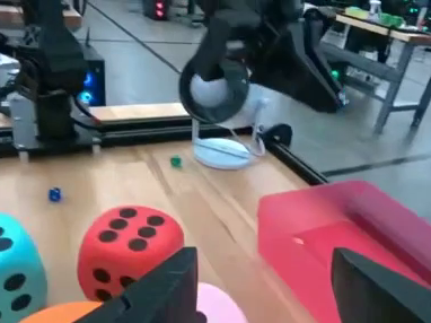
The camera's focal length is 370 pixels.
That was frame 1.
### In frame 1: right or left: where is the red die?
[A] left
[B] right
[A] left

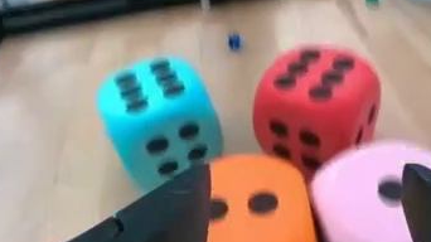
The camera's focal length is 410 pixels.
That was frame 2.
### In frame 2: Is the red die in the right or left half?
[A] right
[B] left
[A] right

